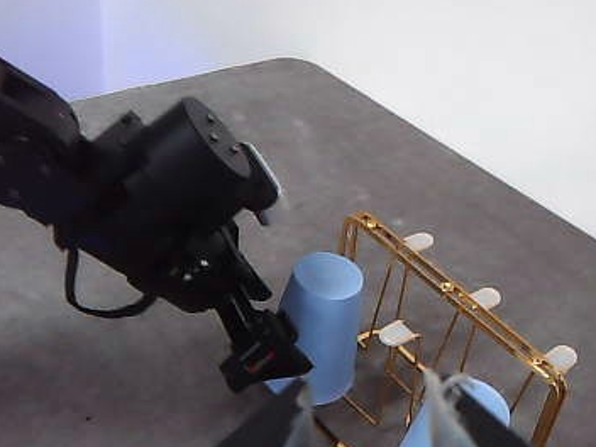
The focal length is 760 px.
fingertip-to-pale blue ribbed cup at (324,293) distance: 40.7 cm
